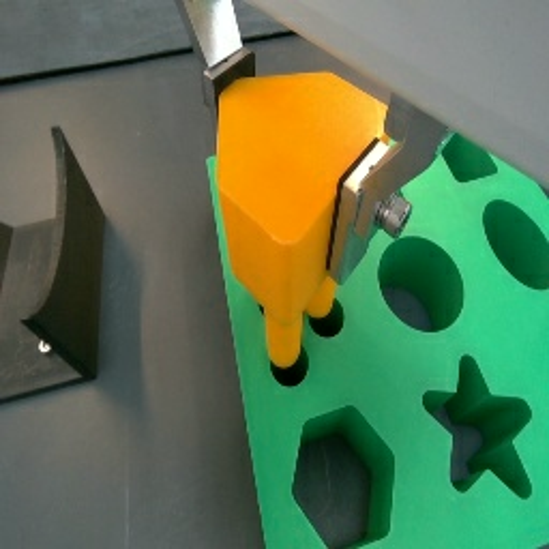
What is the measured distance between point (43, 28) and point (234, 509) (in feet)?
1.419

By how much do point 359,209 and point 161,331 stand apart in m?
0.188

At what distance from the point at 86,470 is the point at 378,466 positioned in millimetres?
184

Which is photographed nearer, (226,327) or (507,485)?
(507,485)

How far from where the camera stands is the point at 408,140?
0.092m

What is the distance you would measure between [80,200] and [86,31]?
221mm

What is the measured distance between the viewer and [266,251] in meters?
0.111

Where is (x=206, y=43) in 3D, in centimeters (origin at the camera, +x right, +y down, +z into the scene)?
(-2.4, -6.9, 13.2)

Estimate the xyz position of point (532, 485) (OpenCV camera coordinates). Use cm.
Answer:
(12.8, 7.7, 16.1)

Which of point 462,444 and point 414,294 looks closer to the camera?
point 462,444

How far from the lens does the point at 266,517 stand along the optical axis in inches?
6.26

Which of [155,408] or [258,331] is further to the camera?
[155,408]

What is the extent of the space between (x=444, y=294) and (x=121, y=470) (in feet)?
0.760

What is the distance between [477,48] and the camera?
2.26 inches

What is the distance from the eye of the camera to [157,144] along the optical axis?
1.100 ft

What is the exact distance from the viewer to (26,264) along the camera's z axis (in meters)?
0.274

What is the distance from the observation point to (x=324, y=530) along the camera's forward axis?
19.9cm

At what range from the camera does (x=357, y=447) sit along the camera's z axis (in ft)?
0.675

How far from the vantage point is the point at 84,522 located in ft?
0.669

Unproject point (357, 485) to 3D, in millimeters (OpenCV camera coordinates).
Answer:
(55, 99, 208)

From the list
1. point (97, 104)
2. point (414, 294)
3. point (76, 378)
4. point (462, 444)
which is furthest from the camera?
point (97, 104)

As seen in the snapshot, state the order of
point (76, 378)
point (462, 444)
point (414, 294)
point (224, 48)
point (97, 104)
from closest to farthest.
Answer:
point (224, 48) → point (462, 444) → point (76, 378) → point (414, 294) → point (97, 104)

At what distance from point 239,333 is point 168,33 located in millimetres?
321
